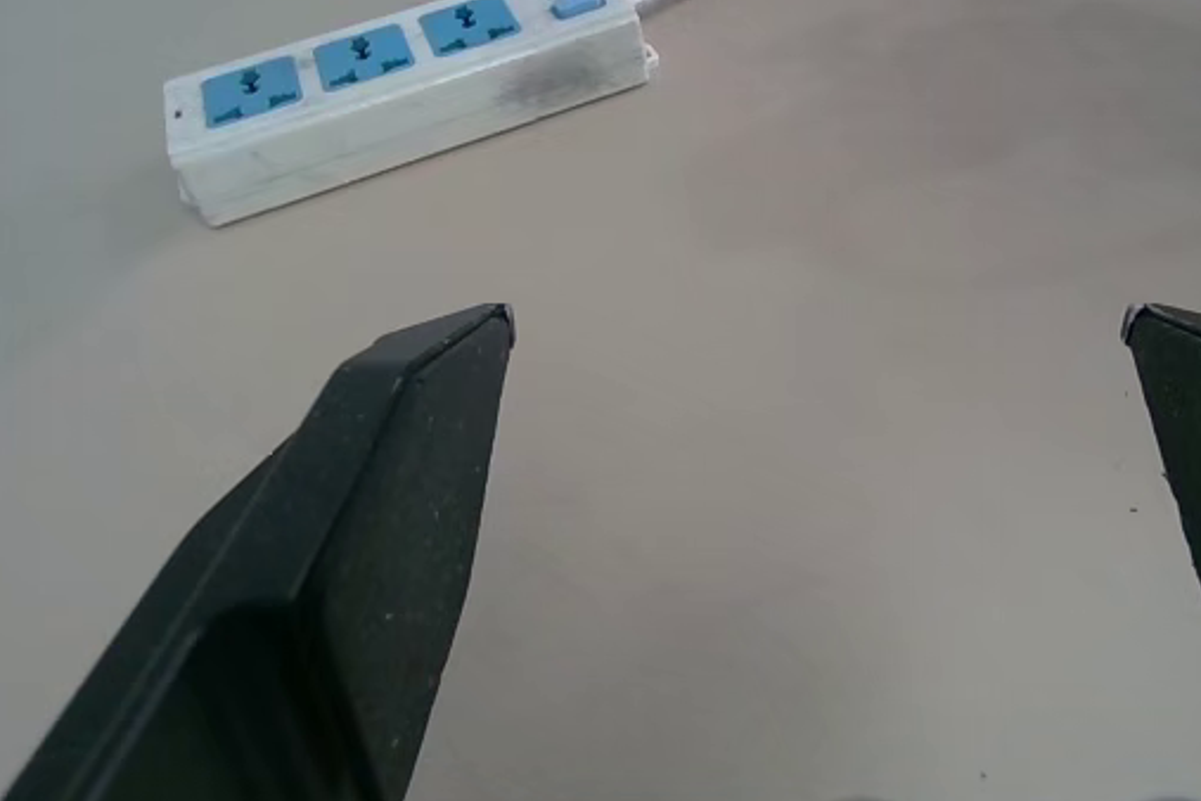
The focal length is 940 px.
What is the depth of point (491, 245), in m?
0.321
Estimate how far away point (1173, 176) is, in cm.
32.8
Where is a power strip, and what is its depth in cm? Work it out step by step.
Location: (271, 129)
Edges: (172, 159), (632, 12)
Span in the image = sqrt((632 - 172)^2 + (159 - 12)^2) = 483 px
True span: about 17.3 cm
Depth = focal length * true span / span in the image = 940 * 17.3 / 483 = 33.7 cm
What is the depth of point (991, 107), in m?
0.360
